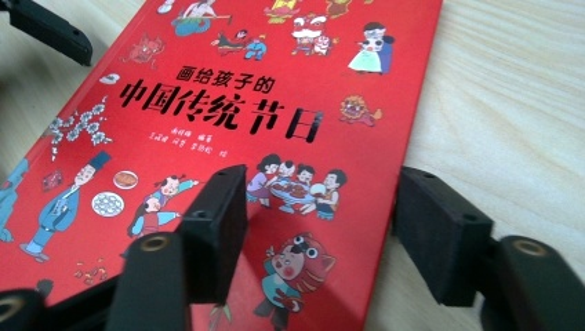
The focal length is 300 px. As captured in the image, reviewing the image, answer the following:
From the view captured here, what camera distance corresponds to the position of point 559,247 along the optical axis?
0.308ft

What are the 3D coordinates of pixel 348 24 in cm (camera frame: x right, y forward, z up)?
(2.6, 13.7, 6.5)

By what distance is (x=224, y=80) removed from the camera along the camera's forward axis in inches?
5.41

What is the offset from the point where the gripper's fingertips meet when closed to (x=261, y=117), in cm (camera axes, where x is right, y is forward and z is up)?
(-2.1, 0.6, 2.5)

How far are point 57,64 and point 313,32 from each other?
0.18m

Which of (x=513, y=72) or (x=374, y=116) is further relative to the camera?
(x=513, y=72)

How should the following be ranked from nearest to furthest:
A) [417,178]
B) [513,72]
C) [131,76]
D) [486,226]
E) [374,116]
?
[486,226]
[417,178]
[374,116]
[513,72]
[131,76]

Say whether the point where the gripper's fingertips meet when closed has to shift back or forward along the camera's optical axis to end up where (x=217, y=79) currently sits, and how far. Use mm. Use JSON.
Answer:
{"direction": "forward", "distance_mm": 27}

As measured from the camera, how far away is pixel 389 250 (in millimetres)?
96

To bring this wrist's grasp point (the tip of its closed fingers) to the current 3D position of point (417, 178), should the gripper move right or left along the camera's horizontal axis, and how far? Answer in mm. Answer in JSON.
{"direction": "right", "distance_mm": 26}

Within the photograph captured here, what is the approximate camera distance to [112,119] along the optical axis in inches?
5.67

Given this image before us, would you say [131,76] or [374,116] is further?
[131,76]

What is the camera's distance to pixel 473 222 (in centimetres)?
6.2

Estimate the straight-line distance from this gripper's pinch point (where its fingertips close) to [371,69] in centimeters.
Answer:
5.0

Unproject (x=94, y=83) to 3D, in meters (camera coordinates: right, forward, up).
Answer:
(-0.109, 0.164, 0.045)

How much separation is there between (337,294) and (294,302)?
0.01 metres

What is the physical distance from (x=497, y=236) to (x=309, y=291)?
0.07 m

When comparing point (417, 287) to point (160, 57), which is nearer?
point (417, 287)

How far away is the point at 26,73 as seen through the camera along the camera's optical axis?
202 millimetres

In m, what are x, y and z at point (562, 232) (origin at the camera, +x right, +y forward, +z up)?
(0.087, 0.096, -0.022)

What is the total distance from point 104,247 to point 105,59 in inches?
4.74

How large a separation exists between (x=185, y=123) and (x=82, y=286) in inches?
2.72

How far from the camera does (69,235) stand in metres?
0.11

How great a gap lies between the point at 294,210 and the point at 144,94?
10.4 centimetres

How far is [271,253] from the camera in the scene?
9.0cm

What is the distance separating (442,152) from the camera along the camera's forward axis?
0.12 m

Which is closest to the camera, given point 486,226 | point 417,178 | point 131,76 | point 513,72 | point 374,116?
point 486,226
